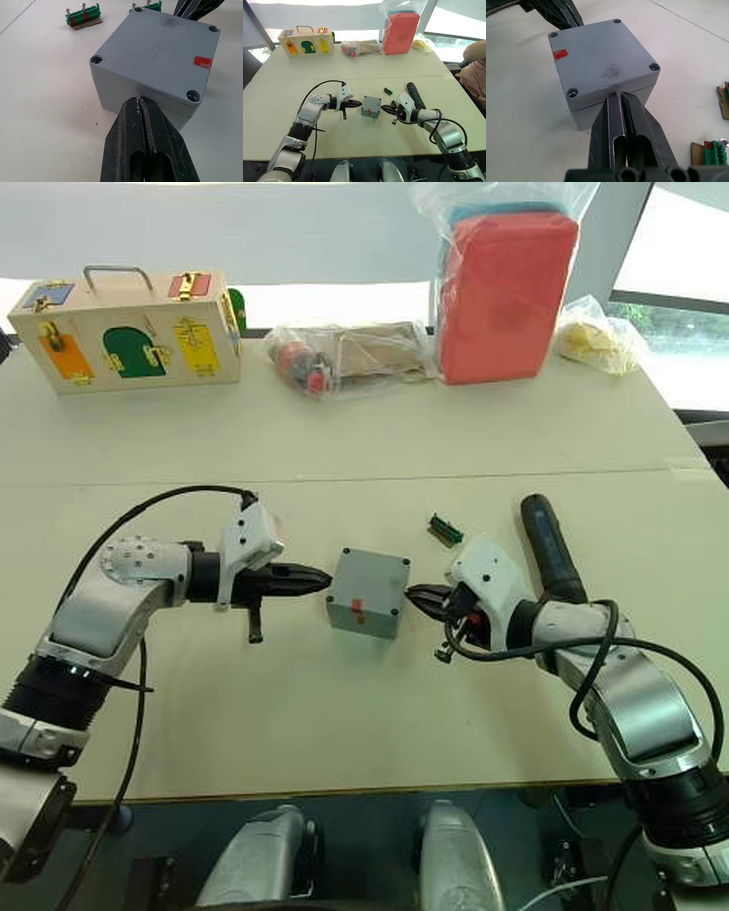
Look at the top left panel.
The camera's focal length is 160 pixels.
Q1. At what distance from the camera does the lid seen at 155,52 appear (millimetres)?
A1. 104

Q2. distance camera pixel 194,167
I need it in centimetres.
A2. 5.6

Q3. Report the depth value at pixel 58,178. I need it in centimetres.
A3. 11.8

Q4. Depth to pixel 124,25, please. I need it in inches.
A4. 4.8

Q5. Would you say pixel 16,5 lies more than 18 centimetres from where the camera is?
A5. yep

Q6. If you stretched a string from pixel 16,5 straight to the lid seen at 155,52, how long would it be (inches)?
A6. 11.4

